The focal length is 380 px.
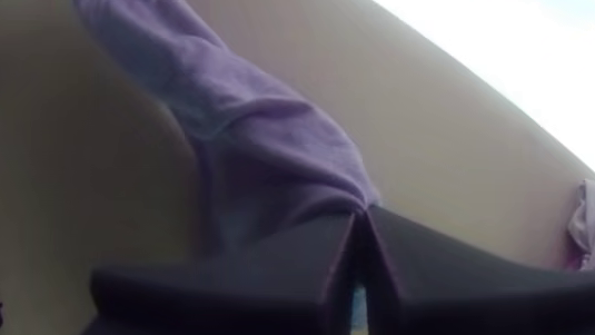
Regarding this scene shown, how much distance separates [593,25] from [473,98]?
0.257 m

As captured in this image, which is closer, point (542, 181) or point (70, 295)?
point (70, 295)

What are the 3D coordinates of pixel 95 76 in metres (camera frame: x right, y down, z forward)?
(-0.293, -0.117, 0.480)

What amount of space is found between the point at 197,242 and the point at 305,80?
0.254 m

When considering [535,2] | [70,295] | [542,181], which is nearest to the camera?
[70,295]

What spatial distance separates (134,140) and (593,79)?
0.720 meters

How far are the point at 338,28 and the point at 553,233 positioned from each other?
17.11 inches

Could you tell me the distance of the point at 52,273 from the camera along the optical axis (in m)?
0.350

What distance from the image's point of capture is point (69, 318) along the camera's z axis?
0.330 metres

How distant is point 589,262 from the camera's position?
33.1 centimetres

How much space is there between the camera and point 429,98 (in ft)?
1.657

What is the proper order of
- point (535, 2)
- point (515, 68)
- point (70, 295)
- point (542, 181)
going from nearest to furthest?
point (70, 295) → point (542, 181) → point (535, 2) → point (515, 68)

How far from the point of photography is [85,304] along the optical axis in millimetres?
341

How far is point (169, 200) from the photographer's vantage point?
407 millimetres

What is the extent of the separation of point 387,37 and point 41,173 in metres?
0.537

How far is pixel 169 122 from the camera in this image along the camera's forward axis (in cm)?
45.2

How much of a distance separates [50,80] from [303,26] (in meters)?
0.400

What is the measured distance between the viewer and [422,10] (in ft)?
2.313

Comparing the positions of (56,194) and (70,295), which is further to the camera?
(56,194)

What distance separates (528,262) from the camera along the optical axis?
39.1cm

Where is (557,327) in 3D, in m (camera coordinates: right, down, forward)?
(0.030, 0.021, 0.036)

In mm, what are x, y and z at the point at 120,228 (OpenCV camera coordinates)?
(-195, 71, 385)
